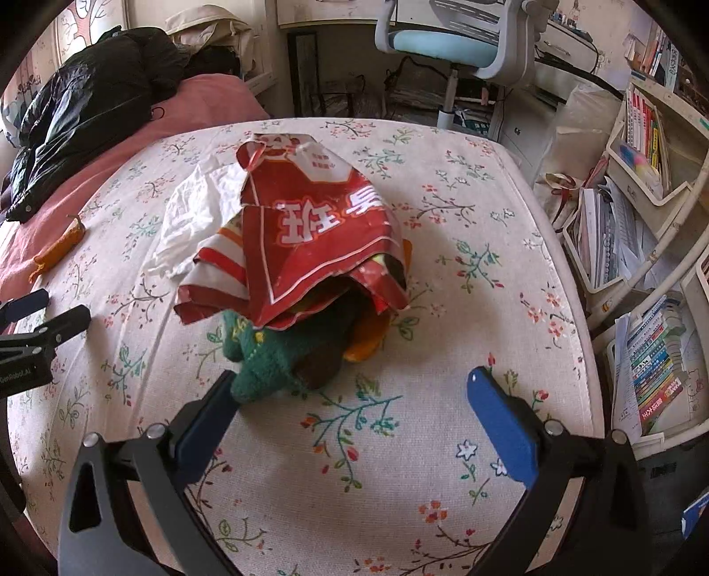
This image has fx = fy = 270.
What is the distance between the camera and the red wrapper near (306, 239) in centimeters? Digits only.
11.9

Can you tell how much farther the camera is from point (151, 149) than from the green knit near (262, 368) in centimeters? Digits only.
16.3

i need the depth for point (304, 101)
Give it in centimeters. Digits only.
97.0

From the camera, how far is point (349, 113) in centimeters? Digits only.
102.9

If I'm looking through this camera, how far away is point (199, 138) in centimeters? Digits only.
25.7

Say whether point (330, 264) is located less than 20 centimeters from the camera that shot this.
yes

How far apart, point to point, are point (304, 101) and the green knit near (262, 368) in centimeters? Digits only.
127.5

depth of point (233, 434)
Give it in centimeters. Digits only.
9.8

